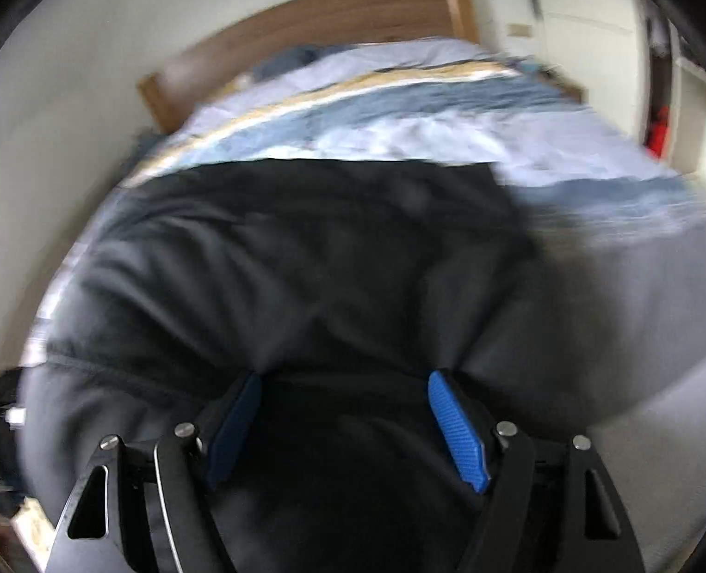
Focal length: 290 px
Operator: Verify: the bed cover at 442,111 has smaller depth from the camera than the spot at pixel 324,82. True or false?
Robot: True.
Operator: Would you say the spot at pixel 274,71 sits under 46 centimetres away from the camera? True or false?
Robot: False.
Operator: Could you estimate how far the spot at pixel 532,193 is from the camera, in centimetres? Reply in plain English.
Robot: Somewhere near 25.8 centimetres.
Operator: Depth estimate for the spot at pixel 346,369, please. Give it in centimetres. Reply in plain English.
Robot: Estimated at 12.2 centimetres.
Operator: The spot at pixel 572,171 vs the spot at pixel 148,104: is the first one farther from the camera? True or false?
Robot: False.
